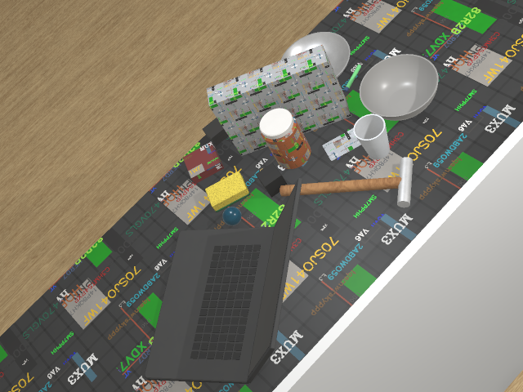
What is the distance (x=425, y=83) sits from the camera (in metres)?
1.82

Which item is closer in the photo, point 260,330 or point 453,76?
point 260,330

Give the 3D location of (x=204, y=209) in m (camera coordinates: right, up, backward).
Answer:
(-0.132, -0.031, -1.878)

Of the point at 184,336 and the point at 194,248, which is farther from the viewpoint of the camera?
the point at 194,248

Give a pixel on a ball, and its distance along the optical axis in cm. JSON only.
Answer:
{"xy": [231, 216], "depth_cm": 179.0}

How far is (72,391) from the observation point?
1.74m

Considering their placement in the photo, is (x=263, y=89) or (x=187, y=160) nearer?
(x=263, y=89)

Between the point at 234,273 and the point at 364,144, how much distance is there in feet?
1.29

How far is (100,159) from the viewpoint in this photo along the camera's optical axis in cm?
301.3

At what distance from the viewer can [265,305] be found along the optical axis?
158.7 cm

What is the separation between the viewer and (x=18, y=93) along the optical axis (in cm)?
340.6

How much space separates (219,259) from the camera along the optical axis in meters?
1.77

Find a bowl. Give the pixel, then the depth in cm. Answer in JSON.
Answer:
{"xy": [399, 86], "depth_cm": 186.0}

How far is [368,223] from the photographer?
1699mm

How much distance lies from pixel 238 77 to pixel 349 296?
0.54 meters

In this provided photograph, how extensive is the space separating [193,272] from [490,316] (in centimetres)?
64.8

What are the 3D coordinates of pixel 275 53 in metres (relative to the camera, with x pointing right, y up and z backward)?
(0.053, 0.526, -2.983)

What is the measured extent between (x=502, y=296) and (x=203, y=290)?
63.7 cm

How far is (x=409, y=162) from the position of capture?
5.632 feet
